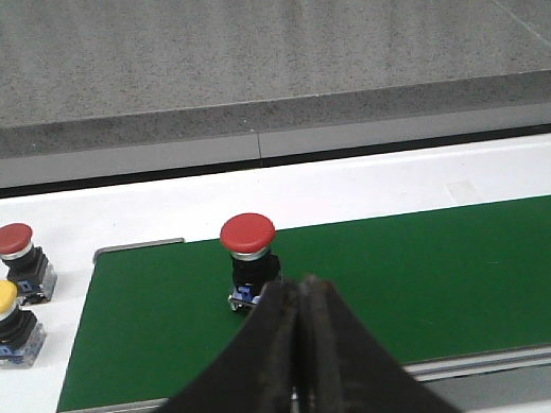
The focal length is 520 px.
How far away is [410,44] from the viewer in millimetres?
687

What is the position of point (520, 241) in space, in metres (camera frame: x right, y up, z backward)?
(0.204, -0.029, -0.428)

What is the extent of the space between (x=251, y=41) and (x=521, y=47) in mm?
358

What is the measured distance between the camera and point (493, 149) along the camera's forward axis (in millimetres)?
654

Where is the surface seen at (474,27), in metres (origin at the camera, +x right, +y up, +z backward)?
(0.276, 0.249, -0.712)

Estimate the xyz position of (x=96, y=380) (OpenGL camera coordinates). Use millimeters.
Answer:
(-123, -119, -368)

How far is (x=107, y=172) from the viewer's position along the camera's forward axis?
656 mm

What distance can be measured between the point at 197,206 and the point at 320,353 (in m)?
0.537

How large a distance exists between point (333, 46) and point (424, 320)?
442 mm

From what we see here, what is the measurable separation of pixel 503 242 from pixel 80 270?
0.411m

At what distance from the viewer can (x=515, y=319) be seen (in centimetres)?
36.9

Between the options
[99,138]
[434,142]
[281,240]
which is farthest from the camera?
[434,142]

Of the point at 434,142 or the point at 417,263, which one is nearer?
the point at 417,263

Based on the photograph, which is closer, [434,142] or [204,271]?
[204,271]

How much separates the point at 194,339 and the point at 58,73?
47.1 centimetres

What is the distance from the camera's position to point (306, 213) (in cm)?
58.7

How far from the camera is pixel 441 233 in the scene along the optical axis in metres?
0.446

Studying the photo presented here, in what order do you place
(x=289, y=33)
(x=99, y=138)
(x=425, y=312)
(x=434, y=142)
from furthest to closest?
1. (x=289, y=33)
2. (x=434, y=142)
3. (x=99, y=138)
4. (x=425, y=312)

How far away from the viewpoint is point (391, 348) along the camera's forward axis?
1.189 ft

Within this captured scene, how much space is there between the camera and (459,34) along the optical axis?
0.696 m

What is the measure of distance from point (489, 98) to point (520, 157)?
3.32 inches

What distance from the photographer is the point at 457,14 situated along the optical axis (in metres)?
0.755

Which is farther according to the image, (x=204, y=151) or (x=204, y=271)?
(x=204, y=151)
